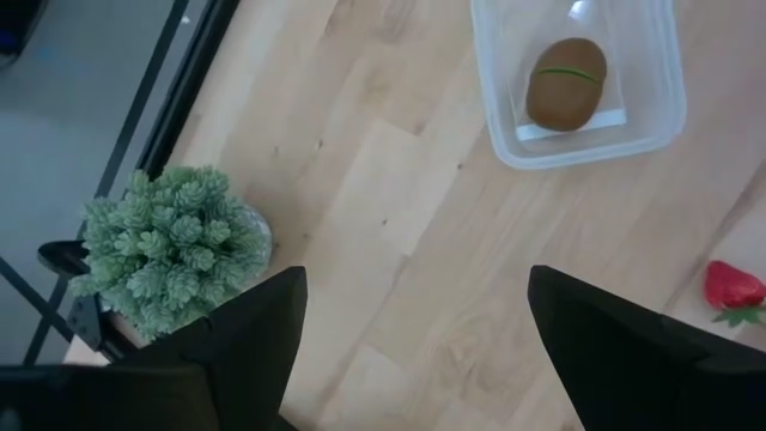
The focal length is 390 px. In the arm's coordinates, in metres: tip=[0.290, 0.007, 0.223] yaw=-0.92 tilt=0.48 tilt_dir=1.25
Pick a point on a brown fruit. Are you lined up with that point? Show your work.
Brown fruit: at (567, 77)
Going straight down, the gripper lands at: (474, 252)
Error right in the image ≈ 0.069 m
Error up in the image ≈ 0.125 m
Image right, in the arm's axes = (cos(yaw), sin(yaw)) = (cos(-0.92), sin(-0.92)) = (0.606, -0.796)
Image up, in the arm's axes = (-sin(yaw), cos(yaw)) = (0.796, 0.606)
Move = error right · image right + error up · image up = 0.069 · (0.606, -0.796) + 0.125 · (0.796, 0.606) = (0.141, 0.021) m
New position = tip + move = (0.290, 0.007) + (0.141, 0.021) = (0.431, 0.028) m
Distance to move = √(0.141² + 0.021²) = 0.143 m
Lined up (within 0.02 m)? 0.143 ≥ 0.02, so no
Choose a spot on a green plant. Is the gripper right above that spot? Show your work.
Green plant: at (176, 243)
Going straight down, the gripper lands at: (474, 252)
Error right in the image ≈ -0.211 m
Error up in the image ≈ 0.009 m
Image right, in the arm's axes = (cos(yaw), sin(yaw)) = (cos(-0.92), sin(-0.92)) = (0.606, -0.796)
Image up, in the arm's axes = (-sin(yaw), cos(yaw)) = (0.796, 0.606)
Move = error right · image right + error up · image up = -0.211 · (0.606, -0.796) + 0.009 · (0.796, 0.606) = (-0.121, 0.173) m
New position = tip + move = (0.290, 0.007) + (-0.121, 0.173) = (0.169, 0.180) m
Distance to move = √((-0.121)² + 0.173²) = 0.211 m
Lined up (within 0.02 m)? 0.211 ≥ 0.02, so no
